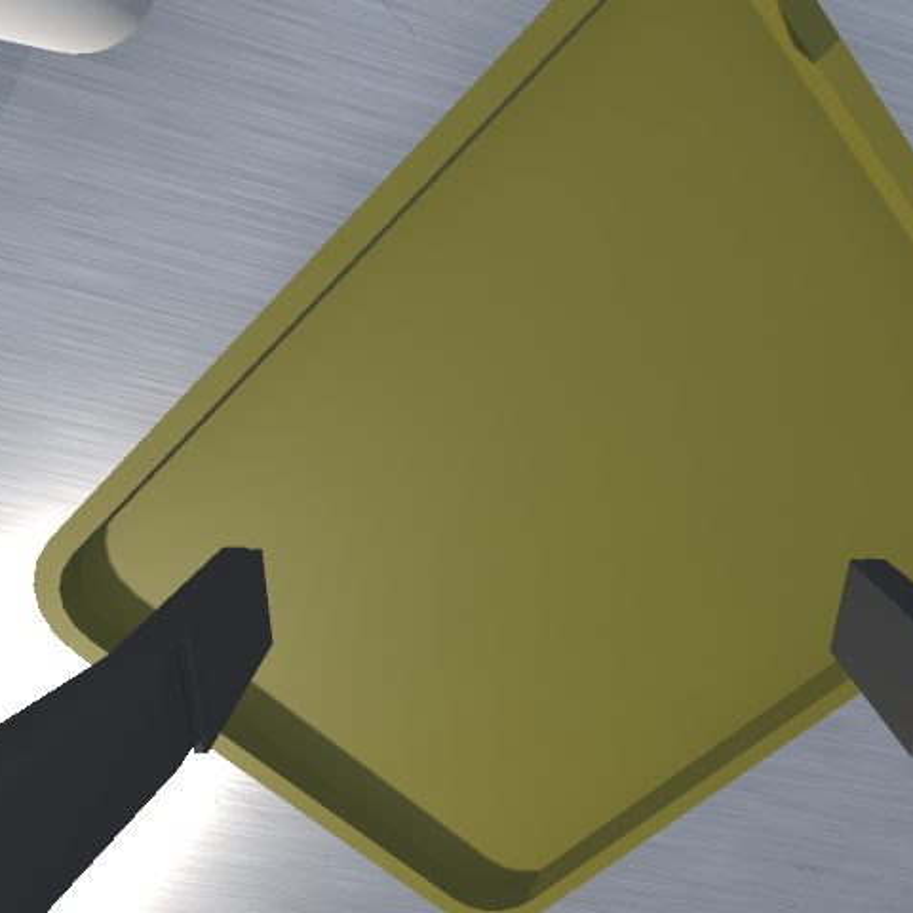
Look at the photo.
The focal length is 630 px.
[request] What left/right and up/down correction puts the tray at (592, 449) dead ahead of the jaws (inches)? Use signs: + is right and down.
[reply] [0.6, 0.0]
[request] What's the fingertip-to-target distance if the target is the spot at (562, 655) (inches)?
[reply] 4.3
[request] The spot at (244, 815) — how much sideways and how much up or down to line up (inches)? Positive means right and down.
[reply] [-4.4, 5.6]
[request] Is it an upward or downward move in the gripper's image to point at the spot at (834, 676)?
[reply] down
